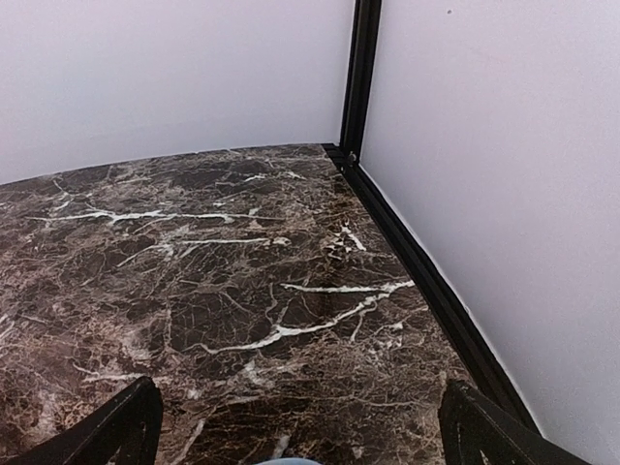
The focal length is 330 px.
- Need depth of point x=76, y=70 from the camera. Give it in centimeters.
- It's roughly 35.7 centimeters from the lens.
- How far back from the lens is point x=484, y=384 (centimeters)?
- It's 21.2 centimeters away.
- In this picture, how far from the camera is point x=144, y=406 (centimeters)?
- That's 8.3 centimeters.
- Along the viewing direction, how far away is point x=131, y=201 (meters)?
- I'd estimate 0.358 meters.
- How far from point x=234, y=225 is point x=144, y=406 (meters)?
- My estimate is 0.259 meters.
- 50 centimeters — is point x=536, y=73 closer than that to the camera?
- Yep
